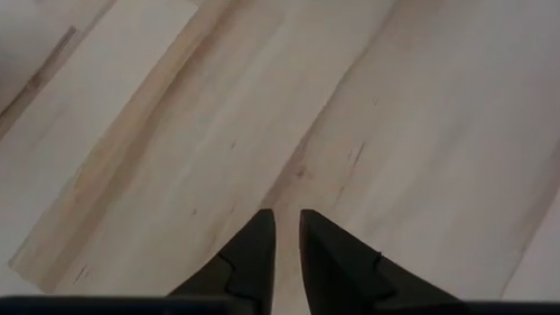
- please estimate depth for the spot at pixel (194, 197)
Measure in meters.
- 0.190 m
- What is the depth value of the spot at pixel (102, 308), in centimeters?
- 3.4 cm
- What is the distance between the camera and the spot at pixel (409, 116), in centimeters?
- 21.2 cm
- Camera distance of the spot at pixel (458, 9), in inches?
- 8.9 in
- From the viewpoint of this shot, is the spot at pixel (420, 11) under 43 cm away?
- yep
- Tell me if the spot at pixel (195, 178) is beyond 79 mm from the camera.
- yep
